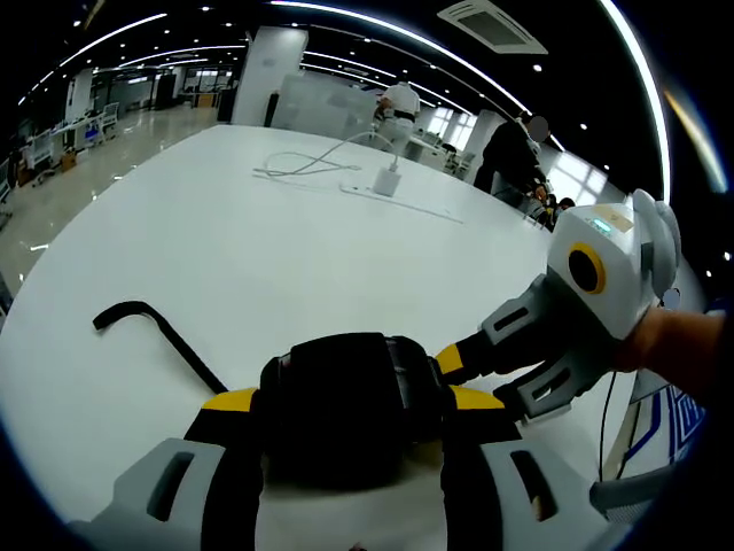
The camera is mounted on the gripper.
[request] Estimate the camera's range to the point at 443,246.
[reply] 38.9 cm.
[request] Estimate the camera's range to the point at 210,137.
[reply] 53.9 cm.
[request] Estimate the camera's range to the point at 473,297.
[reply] 30.0 cm.
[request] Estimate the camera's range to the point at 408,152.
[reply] 280.4 cm.
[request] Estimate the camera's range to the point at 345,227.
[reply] 32.8 cm.
